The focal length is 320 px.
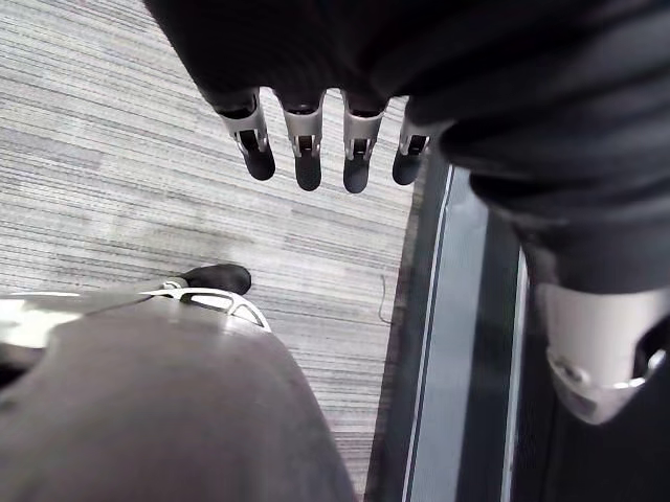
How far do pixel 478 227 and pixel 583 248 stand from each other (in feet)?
1.796

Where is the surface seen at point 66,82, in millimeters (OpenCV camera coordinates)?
(-419, -269, 474)

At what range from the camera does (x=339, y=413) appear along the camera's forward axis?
2.001ft

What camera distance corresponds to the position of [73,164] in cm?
47.6

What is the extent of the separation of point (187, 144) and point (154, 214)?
12.8cm

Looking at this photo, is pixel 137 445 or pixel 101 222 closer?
pixel 137 445

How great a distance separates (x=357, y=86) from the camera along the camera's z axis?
0.081m

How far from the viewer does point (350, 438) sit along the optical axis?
0.616 metres

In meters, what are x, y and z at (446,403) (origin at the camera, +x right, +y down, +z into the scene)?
(0.172, 0.242, 0.542)

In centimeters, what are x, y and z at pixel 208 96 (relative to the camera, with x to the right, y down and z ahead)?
(-4.0, -4.8, 9.4)

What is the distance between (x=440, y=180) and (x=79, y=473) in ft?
1.952

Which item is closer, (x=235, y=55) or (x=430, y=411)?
(x=235, y=55)

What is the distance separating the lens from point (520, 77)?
0.051m

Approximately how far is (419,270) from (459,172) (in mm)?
190

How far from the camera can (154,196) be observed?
0.512 m

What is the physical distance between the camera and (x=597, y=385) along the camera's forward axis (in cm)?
8.2

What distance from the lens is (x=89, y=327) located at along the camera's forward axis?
5.29 inches

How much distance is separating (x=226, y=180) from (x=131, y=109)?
17.4cm

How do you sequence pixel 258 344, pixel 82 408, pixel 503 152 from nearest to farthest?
pixel 503 152 < pixel 82 408 < pixel 258 344

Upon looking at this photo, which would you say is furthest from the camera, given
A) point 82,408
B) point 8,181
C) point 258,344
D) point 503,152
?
point 8,181

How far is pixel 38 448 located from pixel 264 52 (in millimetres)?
105

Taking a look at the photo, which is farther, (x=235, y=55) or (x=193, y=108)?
(x=193, y=108)

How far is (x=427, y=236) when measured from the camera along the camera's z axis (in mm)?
591
